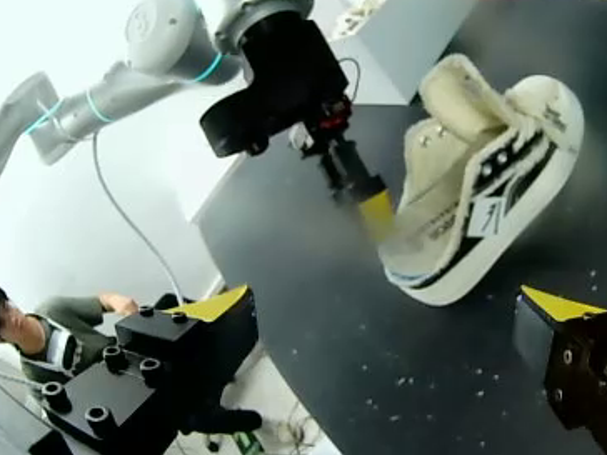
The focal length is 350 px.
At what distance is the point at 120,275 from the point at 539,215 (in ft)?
5.918

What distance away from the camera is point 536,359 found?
0.078m

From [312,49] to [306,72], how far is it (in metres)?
0.020

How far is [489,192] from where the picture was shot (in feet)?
0.814

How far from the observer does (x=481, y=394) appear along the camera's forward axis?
0.235 metres

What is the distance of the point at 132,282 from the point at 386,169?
1.624 m

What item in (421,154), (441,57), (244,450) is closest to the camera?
(421,154)

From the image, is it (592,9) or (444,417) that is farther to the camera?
(592,9)

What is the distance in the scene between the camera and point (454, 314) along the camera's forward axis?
0.287 metres

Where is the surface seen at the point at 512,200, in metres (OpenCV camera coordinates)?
(0.171, -0.018, 0.254)

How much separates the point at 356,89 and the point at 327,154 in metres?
0.322

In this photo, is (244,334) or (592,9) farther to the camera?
(592,9)

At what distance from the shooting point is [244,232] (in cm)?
63.7

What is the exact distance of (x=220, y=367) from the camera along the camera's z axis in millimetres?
93

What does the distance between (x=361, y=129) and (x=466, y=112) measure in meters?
0.283

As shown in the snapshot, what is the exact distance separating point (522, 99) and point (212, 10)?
0.273 metres

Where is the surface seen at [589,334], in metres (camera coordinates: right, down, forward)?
(0.063, 0.028, 0.059)

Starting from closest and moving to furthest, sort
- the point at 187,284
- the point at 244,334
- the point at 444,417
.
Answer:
1. the point at 244,334
2. the point at 444,417
3. the point at 187,284

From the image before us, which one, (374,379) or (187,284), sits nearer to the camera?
(374,379)

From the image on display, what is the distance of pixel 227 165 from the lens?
1.287 m

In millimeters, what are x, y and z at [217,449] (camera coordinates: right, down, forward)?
(-498, 1123, 1502)

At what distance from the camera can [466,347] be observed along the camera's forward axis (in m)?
0.264

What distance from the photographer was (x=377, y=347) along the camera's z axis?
1.081ft
